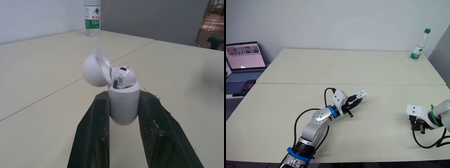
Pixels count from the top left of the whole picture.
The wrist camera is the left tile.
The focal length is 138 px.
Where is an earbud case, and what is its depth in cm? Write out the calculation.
Pixel: (122, 105)
Edge pixels: (92, 53), (136, 116)
Apparent size = sqrt((136 - 92)^2 + (116 - 53)^2) = 77 px
Actual size: about 4.7 cm
Distance from the camera = focal length * actual size / apparent size = 138 * 4.7 / 77 = 8.4 cm
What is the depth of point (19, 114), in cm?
20.1
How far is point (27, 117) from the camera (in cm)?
19.7
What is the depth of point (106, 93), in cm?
8.7
